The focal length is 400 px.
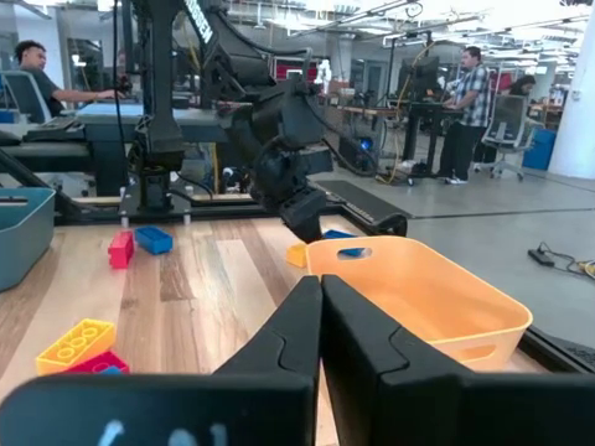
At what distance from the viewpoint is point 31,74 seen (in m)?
3.01

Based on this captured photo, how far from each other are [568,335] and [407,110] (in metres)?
3.21

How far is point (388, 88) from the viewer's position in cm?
489.8

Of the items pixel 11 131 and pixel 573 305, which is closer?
pixel 11 131

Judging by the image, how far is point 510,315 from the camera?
0.36 m

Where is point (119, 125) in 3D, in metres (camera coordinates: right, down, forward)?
(-0.449, -0.245, 0.986)

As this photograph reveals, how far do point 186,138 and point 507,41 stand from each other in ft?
17.14

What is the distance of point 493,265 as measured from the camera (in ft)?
9.02

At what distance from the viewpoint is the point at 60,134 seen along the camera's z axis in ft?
3.58

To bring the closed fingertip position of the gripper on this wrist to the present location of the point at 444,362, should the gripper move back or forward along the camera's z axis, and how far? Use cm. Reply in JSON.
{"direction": "back", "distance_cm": 4.8}

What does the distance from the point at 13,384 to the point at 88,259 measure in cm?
25.7

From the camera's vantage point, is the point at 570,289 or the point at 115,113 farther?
the point at 570,289

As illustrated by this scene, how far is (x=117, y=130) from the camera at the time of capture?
3.472ft

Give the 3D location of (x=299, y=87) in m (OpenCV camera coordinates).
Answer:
(0.001, -0.154, 0.454)

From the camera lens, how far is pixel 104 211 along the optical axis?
701 millimetres

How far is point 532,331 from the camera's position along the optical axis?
0.43m

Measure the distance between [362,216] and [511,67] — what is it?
538.5 cm

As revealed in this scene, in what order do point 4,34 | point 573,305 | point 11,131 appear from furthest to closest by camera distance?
point 4,34, point 573,305, point 11,131

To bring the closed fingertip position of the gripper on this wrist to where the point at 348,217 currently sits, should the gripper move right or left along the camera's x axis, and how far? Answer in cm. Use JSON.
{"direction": "right", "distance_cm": 9.5}

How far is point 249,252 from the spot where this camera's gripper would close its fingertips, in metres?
0.52

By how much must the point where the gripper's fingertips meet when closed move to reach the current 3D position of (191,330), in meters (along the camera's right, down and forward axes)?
(-0.118, 0.094, 0.306)

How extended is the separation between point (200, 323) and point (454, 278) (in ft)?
0.91

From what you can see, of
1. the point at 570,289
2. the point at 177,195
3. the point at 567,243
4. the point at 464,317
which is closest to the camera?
the point at 464,317

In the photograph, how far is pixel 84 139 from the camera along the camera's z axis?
1111 mm

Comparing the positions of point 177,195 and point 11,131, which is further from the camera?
point 11,131

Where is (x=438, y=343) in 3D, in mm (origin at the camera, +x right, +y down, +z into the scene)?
(102, 88, 295)

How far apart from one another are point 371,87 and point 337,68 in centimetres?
47.0
